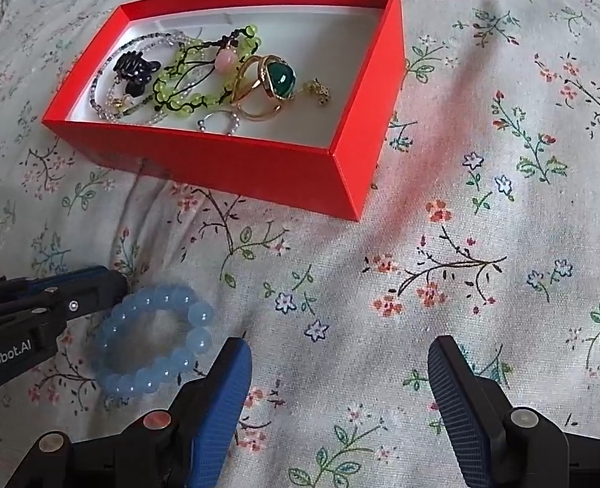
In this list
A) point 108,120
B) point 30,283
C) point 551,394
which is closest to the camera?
point 551,394

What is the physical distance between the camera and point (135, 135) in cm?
15.1

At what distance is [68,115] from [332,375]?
20.2 centimetres

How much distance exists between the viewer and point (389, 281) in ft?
0.510

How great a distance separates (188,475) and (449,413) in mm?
66

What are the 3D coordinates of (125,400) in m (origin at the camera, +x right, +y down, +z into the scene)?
(-0.087, 0.076, 0.165)

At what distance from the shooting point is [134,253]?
7.75 inches

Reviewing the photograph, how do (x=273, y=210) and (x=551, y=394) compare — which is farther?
(x=273, y=210)

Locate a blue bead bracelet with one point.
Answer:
(154, 345)

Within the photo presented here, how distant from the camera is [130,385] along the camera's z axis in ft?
0.529

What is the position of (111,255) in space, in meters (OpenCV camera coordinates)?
(-0.108, 0.007, 0.202)

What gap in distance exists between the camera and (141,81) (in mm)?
185

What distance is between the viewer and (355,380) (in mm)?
147

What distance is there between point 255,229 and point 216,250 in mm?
21

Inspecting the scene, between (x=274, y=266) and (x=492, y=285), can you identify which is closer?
(x=492, y=285)

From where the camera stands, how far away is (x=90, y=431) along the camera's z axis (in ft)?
0.554

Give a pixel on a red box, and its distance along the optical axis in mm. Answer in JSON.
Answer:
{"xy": [240, 169], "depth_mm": 153}

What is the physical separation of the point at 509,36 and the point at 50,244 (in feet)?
1.020

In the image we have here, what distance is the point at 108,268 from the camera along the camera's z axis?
201mm
